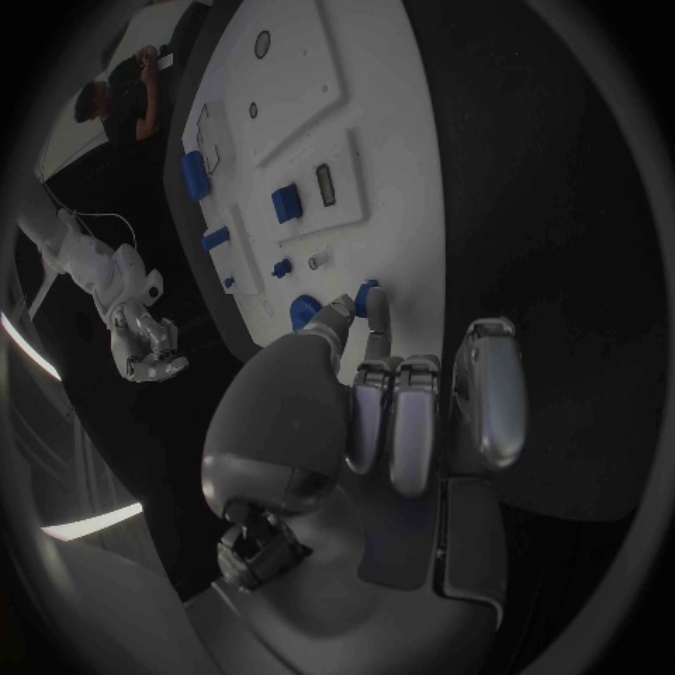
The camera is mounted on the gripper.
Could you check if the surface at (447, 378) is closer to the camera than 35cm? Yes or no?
yes

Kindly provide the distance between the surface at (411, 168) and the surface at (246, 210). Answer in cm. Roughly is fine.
20cm

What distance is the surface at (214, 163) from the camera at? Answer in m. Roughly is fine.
0.16m

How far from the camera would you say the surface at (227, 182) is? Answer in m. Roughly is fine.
0.19m

